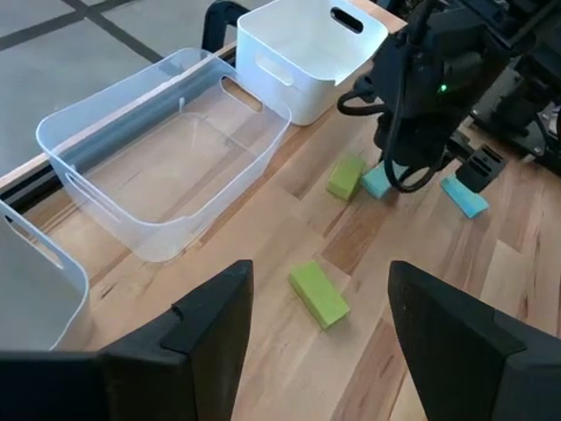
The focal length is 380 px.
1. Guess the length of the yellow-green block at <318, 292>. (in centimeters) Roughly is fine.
approx. 6 cm
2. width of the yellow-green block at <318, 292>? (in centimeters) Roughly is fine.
approx. 3 cm
